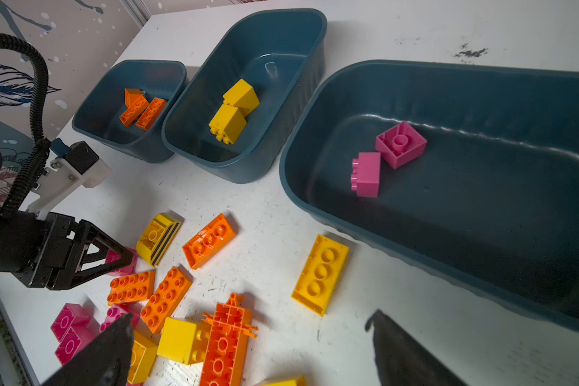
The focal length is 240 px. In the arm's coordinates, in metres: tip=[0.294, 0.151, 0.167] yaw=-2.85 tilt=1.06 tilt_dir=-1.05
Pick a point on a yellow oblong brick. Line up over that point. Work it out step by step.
Yellow oblong brick: pixel (320, 275)
Where the gripper would land: (316, 336)
Offset right in the image: about 0.012 m
Offset up in the image: about 0.047 m
Image right, in the arm's axes = (cos(yaw), sin(yaw)) = (cos(-2.85), sin(-2.85)) = (-0.958, -0.287)
Image up, in the arm's axes = (-sin(yaw), cos(yaw)) = (0.287, -0.958)
Move = offset right * image right + offset up * image up = 0.012 * (-0.958, -0.287) + 0.047 * (0.287, -0.958) = (0.002, -0.048) m
New position = tip + move = (0.294, 0.151) + (0.002, -0.048) = (0.296, 0.103) m
Length of the move = sqrt(0.002^2 + (-0.048)^2) = 0.048 m
Lined up before the move (within 0.02 m)? 0.048 >= 0.02, so no
